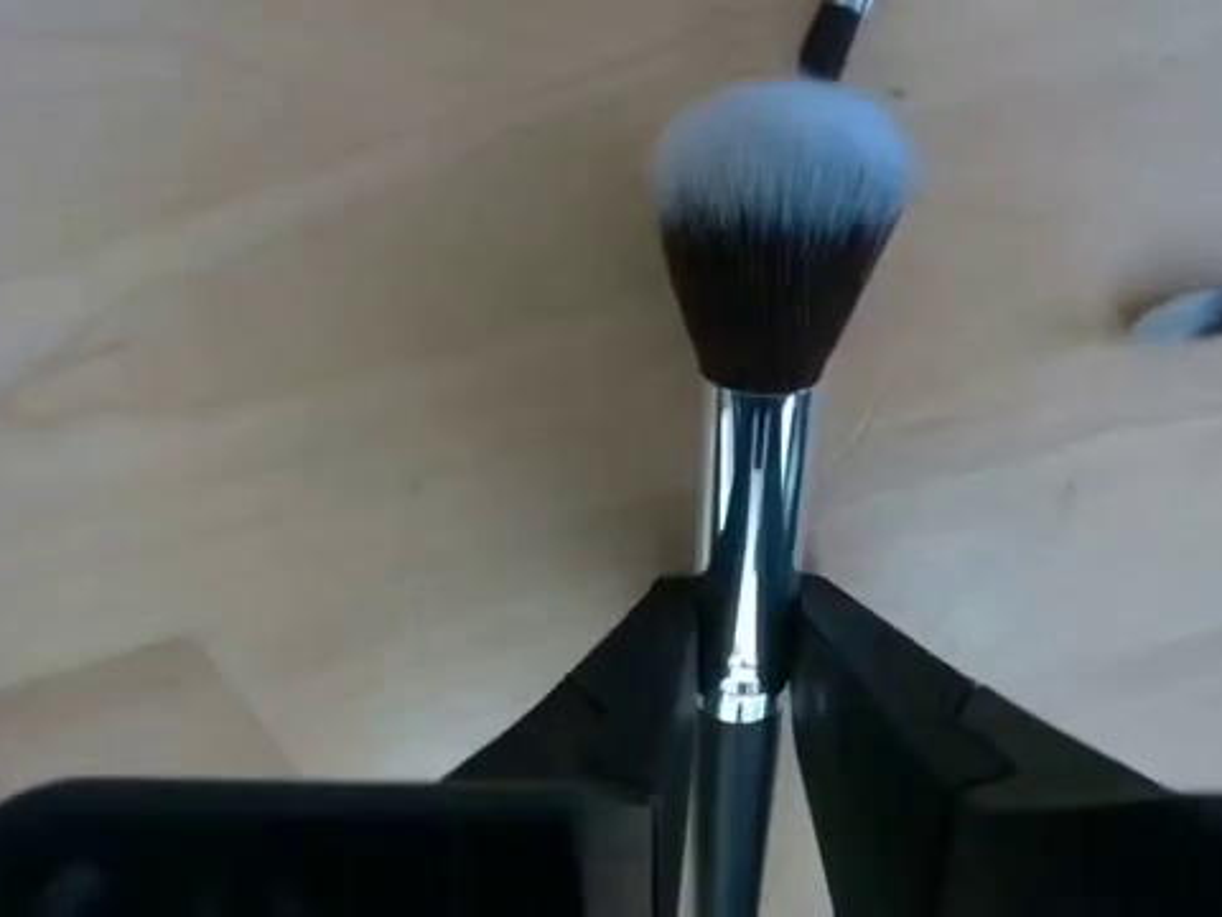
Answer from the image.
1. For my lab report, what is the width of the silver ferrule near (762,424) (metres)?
It measures about 0.011 m.
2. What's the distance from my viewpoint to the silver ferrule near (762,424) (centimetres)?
8.5 cm or so.
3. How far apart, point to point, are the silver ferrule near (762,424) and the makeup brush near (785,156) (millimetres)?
26 mm
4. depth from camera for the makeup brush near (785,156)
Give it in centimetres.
It's about 7.5 cm away.
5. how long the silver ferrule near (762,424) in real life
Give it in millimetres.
Best guess, 37 mm.
